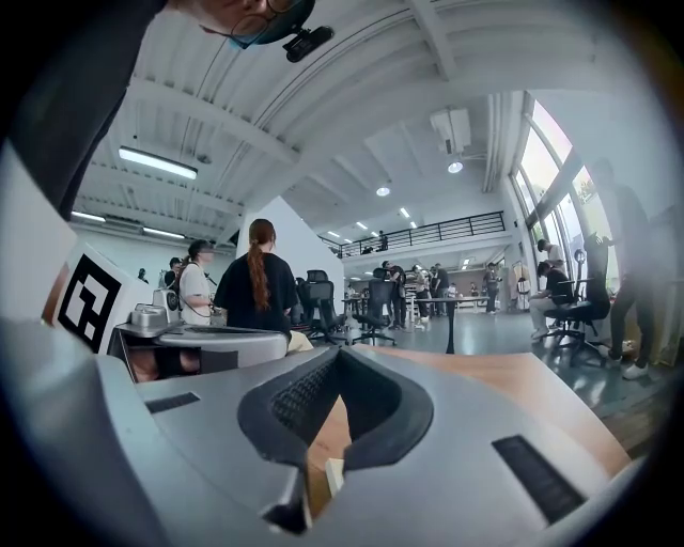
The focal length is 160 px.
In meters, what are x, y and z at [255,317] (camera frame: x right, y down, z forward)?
(-0.504, 0.274, 0.846)

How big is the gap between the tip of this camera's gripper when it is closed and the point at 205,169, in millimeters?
3082

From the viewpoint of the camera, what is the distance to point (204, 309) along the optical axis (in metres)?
1.160

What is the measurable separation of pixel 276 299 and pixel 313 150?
1.716m

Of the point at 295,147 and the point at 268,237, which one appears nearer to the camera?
the point at 268,237

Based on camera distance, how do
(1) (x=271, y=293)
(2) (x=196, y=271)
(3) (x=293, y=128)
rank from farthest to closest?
(3) (x=293, y=128) > (2) (x=196, y=271) > (1) (x=271, y=293)

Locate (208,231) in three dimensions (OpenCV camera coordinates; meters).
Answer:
(-3.765, -1.099, 3.691)

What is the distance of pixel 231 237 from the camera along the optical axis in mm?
4006

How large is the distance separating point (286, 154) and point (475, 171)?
6.283 meters

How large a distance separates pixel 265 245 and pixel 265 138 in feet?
4.721

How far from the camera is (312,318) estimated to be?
6.806 ft

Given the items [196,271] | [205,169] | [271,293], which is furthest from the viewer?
[205,169]

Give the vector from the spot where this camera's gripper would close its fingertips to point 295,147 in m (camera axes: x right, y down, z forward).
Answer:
(-0.596, -1.605, 1.602)

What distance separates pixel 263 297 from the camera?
85.7 centimetres

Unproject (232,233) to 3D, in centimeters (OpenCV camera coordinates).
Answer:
(-289.9, -97.0, 368.6)

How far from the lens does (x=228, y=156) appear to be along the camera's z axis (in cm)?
163.4

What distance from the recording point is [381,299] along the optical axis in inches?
87.84

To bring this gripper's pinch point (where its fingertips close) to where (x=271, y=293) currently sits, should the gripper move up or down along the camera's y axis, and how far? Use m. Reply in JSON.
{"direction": "down", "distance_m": 0.081}

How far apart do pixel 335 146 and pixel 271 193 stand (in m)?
1.280

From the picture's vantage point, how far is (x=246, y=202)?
106.88 inches

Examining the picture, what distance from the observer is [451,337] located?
1491 mm

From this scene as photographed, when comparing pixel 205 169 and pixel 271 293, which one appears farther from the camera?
pixel 205 169

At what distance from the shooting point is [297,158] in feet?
5.812

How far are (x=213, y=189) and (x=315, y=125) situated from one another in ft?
7.247

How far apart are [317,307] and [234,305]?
129.8 cm

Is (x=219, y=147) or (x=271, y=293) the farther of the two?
(x=219, y=147)
